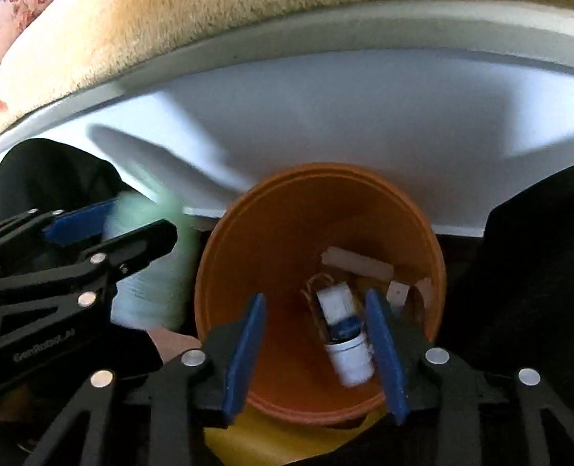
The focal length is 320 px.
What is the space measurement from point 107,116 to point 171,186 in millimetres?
193

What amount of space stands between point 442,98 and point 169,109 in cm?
21.5

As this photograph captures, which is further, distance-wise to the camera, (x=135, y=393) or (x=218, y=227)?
(x=218, y=227)

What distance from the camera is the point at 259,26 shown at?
0.120 m

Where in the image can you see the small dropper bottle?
(346, 335)

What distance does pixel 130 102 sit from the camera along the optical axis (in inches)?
9.26

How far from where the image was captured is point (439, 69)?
0.142 m

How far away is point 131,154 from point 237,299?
222mm

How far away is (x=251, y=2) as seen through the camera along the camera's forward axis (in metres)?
0.103

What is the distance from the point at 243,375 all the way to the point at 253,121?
0.207 metres

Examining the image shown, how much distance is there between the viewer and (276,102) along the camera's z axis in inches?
8.35

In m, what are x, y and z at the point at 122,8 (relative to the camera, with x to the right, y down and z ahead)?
(-0.088, -0.112, 0.114)

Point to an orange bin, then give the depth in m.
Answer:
[261,235], 0.347 m

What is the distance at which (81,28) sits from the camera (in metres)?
0.129

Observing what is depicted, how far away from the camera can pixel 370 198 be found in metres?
0.299

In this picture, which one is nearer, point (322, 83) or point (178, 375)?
point (178, 375)

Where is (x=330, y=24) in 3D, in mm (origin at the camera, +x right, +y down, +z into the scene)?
(17, -89, 113)

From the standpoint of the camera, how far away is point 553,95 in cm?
12.2
